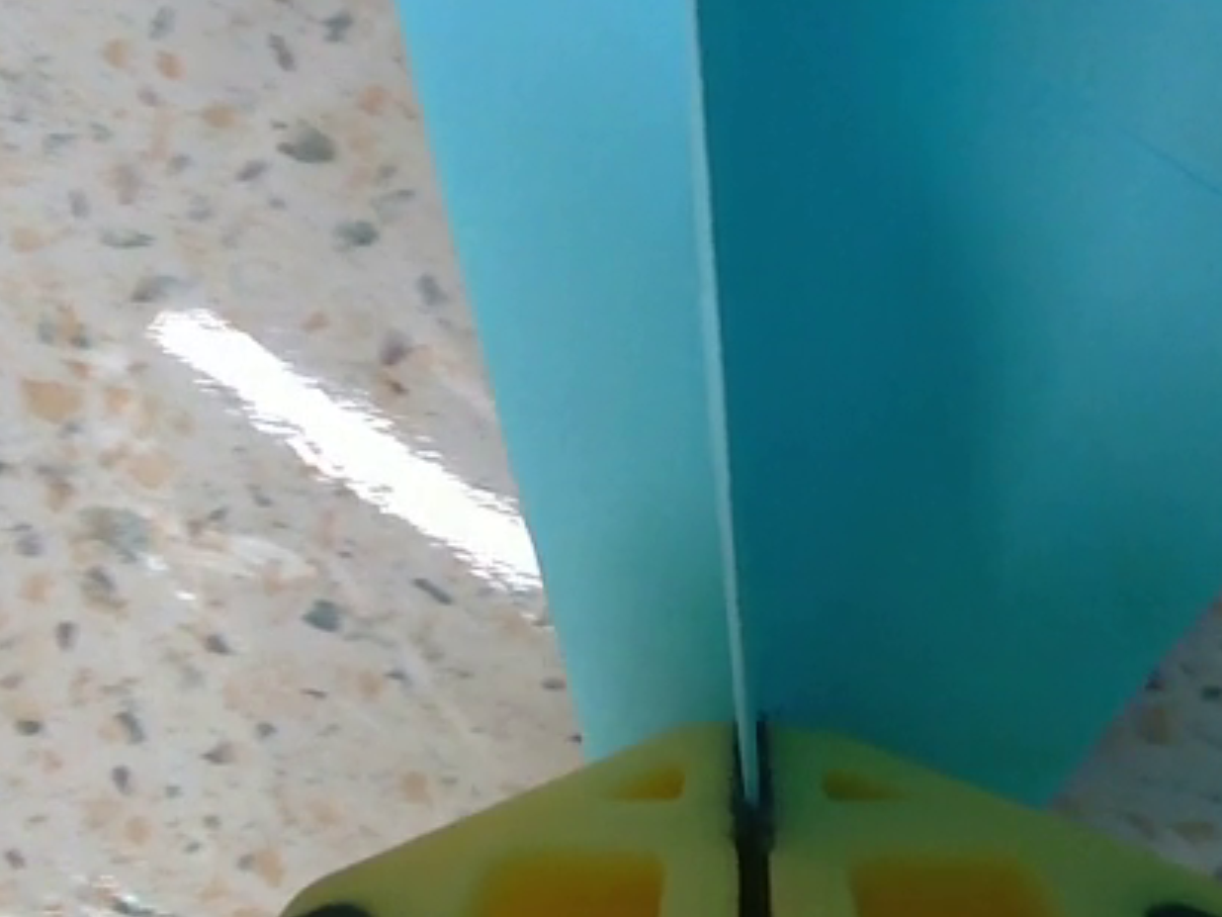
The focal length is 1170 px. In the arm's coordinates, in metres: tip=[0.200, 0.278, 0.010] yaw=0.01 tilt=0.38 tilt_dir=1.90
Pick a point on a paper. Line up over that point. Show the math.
Paper: at (986, 57)
Spot straight below the gripper: (756, 776)
Gap right in the image ≈ 0.018 m
Gap up in the image ≈ 0.057 m
Image right, in the arm's axes = (cos(yaw), sin(yaw)) = (cos(0.01), sin(0.01)) = (1.000, 0.010)
Image up, in the arm's axes = (-sin(yaw), cos(yaw)) = (-0.010, 1.000)
Move = gap right × image right + gap up × image up = 0.018 × (1.000, 0.010) + 0.057 × (-0.010, 1.000) = (0.017, 0.057) m
Target = tip + move = (0.200, 0.278) + (0.017, 0.057) = (0.217, 0.335) m
Distance to move = √(0.017² + 0.057²) = 0.059 m
Lined up already (within 0.02 m)? 0.059 ≥ 0.02, so no
